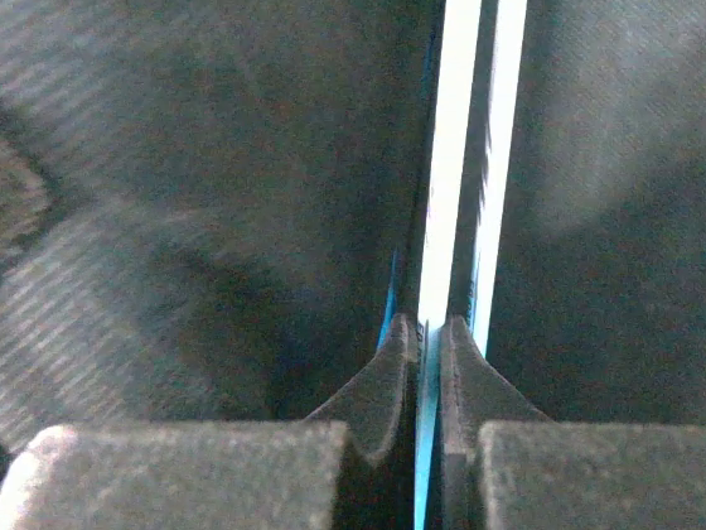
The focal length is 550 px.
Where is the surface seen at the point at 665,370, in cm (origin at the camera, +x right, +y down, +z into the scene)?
(9.0, 3.1, 14.7)

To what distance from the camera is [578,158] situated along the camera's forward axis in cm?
14.1

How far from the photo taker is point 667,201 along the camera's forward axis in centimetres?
14.2

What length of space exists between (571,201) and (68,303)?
11.9cm

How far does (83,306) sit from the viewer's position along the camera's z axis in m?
0.07

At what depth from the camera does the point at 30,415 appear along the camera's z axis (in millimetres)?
77

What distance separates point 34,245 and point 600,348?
135 mm

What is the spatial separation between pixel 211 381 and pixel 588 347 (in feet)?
0.35

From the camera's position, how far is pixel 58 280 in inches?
2.83

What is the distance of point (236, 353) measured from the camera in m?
0.10

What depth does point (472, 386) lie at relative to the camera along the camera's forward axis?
92 millimetres

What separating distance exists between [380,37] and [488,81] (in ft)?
0.10

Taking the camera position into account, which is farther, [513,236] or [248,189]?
[513,236]

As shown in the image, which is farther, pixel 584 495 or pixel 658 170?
pixel 658 170

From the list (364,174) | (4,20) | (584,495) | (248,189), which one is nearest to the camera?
(584,495)

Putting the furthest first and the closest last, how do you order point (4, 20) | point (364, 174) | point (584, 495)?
point (364, 174), point (4, 20), point (584, 495)

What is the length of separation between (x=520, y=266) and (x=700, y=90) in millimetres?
69

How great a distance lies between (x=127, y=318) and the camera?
0.260 ft

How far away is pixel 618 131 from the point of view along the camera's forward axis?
0.460ft

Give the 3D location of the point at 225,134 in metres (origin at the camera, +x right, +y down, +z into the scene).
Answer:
(-0.018, -0.019, 0.084)

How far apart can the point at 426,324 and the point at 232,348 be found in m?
0.06

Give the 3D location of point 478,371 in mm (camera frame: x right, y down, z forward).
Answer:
(23, 20, 100)

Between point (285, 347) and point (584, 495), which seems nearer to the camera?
point (584, 495)
